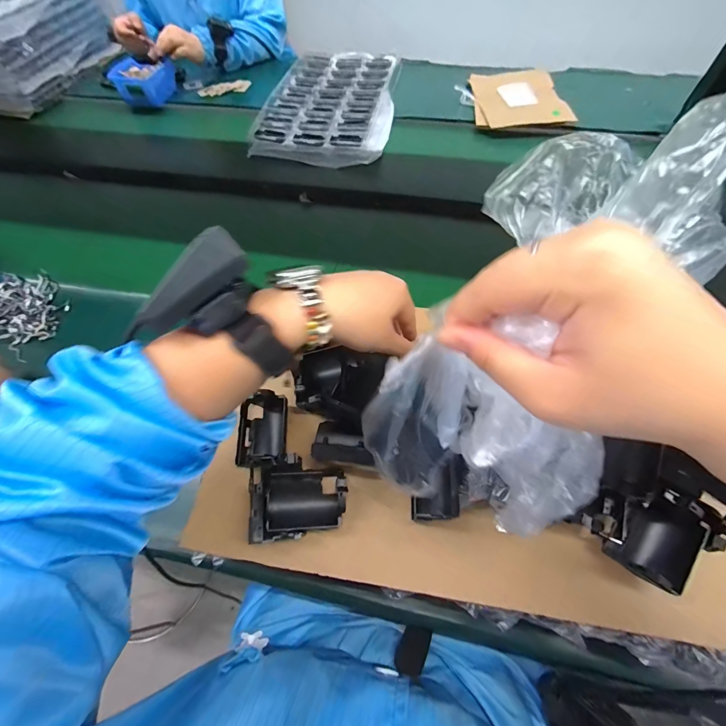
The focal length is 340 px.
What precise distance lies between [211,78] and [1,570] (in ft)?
4.564

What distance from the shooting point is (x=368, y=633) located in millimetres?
409

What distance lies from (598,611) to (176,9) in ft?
5.805

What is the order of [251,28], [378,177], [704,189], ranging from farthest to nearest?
[251,28]
[378,177]
[704,189]

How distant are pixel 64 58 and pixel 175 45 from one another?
39.0 cm

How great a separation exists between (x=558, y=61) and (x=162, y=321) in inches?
77.30

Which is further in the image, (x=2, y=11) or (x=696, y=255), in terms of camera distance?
(x=2, y=11)

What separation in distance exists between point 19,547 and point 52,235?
94.4 cm

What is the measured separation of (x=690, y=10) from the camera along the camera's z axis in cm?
113.0

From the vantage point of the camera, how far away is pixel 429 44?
154.4 cm

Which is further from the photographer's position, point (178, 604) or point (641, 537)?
point (178, 604)

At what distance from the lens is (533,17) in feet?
4.484

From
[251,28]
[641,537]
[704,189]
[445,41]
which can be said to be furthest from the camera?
[445,41]

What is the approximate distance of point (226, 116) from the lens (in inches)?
40.87

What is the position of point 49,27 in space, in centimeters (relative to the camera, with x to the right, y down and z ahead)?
(-87.3, -93.6, 95.7)

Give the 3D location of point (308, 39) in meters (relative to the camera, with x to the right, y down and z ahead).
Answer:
(-0.247, -1.472, 1.562)

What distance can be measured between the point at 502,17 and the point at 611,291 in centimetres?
196.2

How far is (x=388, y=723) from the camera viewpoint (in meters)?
0.211

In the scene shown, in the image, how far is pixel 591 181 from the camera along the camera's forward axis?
201 millimetres

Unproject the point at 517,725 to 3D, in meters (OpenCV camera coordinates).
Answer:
(0.191, 0.446, 0.422)

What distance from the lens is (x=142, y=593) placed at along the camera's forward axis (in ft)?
3.427

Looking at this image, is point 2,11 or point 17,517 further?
point 2,11

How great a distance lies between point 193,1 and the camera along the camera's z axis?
1.081m
